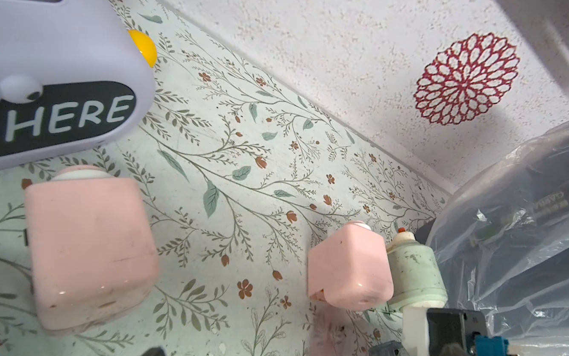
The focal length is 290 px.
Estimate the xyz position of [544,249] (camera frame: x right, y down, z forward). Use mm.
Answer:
(265, 68, 263)

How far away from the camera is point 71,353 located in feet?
0.614

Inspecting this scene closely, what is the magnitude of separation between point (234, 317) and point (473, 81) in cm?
52.1

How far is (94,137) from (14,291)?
11.1cm

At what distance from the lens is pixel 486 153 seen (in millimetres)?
595

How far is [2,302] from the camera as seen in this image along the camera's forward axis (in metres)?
0.185

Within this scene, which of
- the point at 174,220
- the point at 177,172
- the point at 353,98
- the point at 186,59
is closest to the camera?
the point at 174,220

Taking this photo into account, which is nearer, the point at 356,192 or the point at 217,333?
the point at 217,333

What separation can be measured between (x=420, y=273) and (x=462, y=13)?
36.7cm

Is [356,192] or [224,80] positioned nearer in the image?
[224,80]

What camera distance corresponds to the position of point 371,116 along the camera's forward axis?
55.4 centimetres

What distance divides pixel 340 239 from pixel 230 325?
122 millimetres

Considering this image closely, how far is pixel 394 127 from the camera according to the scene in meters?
0.569

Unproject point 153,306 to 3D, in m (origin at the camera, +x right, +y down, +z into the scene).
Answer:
(-0.098, 0.092, 0.222)

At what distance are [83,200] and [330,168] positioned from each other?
1.024 feet

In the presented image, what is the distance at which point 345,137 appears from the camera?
0.488 m

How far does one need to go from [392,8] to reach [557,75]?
315 millimetres

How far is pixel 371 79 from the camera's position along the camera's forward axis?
0.503 meters

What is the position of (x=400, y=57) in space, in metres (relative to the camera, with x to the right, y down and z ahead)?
(0.194, -0.186, 0.470)

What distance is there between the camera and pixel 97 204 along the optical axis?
164 millimetres

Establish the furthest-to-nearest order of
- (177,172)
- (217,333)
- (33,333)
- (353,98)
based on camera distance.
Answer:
1. (353,98)
2. (177,172)
3. (217,333)
4. (33,333)

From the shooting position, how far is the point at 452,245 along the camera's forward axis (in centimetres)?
32.8
